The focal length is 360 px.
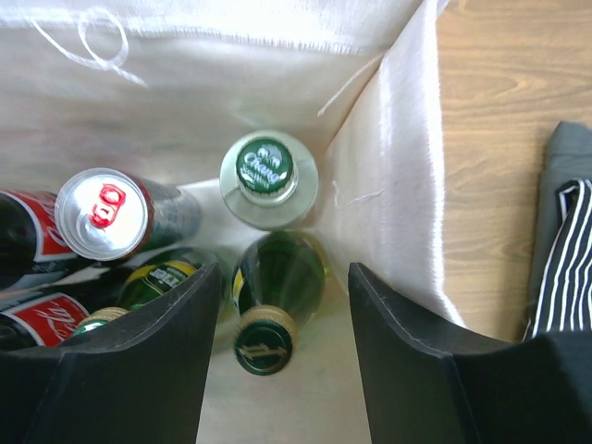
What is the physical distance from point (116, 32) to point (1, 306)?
149 mm

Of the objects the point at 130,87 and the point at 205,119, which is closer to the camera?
the point at 130,87

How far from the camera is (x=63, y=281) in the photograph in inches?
9.06

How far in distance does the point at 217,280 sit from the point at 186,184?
20.3 centimetres

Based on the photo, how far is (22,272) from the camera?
0.187 m

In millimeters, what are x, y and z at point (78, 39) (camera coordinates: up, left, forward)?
(56, 67, 109)

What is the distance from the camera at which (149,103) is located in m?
0.160

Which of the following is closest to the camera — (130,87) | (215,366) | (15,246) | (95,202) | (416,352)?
(416,352)

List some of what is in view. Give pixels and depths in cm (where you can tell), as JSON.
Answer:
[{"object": "can", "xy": [102, 212], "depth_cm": 20.2}, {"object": "dark green bottle", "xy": [277, 278]}, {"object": "clear bottle", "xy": [268, 180]}]

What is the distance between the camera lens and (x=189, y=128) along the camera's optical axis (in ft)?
0.642

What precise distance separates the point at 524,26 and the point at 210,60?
0.367 meters

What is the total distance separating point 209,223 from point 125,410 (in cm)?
27.2

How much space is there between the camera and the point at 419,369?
0.203 ft

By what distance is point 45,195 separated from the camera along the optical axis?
0.708ft

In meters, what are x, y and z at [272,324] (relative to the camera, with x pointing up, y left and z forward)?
(-0.040, 0.010, 0.144)

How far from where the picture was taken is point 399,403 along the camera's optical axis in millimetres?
75

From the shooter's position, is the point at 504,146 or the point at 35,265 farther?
the point at 504,146

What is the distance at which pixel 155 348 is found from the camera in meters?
0.083
